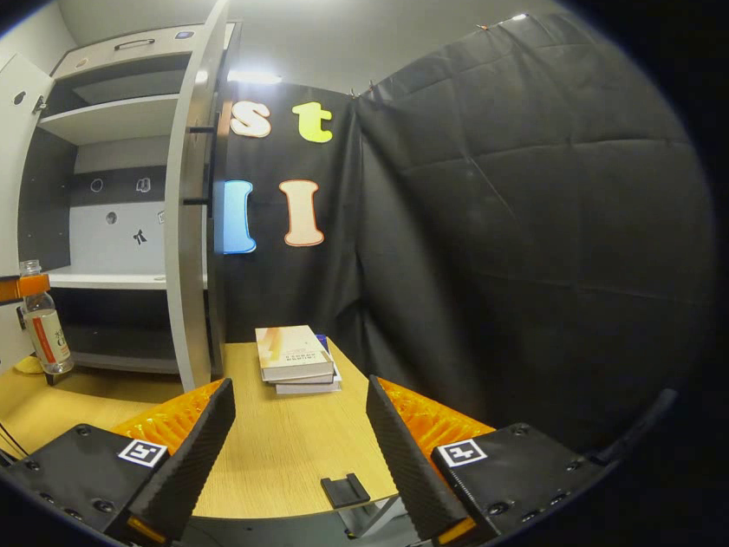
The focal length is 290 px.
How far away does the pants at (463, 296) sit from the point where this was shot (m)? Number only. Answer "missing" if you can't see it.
missing
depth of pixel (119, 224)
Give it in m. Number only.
0.557
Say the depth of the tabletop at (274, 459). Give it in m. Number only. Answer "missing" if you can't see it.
0.395
